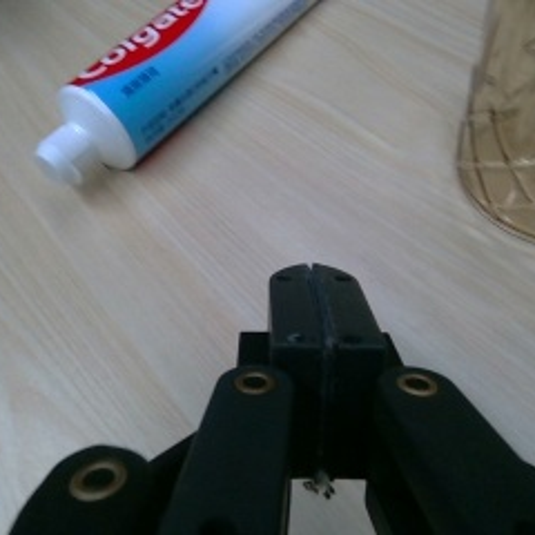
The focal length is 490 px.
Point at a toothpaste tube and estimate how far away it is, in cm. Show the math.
Location: (128, 101)
Endpoints: (134, 33), (198, 105)
Span in the image = √((198 − 134)² + (105 − 33)²) = 96 px
Actual span ≈ 3.7 cm
Distance from the camera = focal length × actual span / span in the image = 490 × 3.7 / 96 = 18.9 cm
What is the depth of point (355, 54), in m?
0.223
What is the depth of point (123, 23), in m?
0.263
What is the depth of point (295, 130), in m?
0.202
